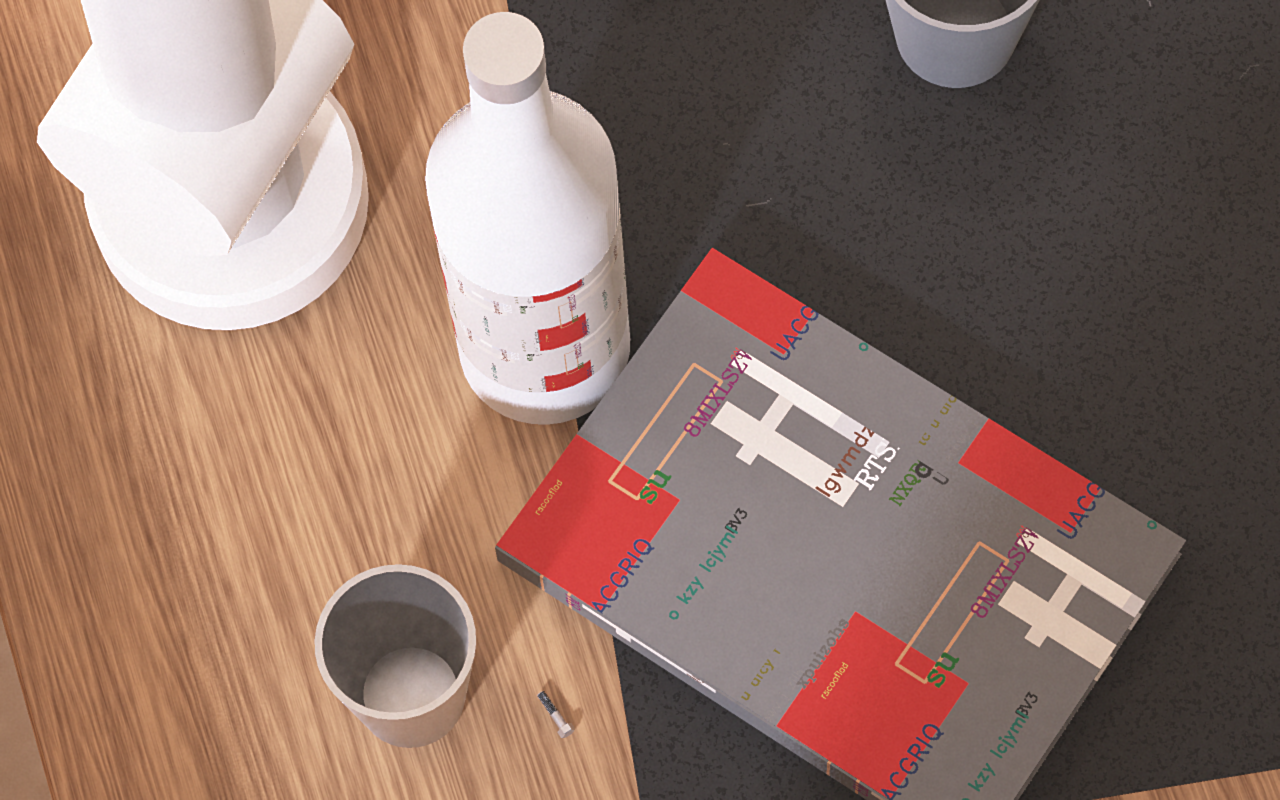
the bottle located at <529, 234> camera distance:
153 cm
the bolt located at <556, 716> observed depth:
166 cm
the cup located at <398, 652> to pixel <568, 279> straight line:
20 cm
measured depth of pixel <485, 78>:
144 cm
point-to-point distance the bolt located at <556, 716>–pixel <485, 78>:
34 cm
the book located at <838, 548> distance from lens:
167 cm
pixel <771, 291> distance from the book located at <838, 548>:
12 cm
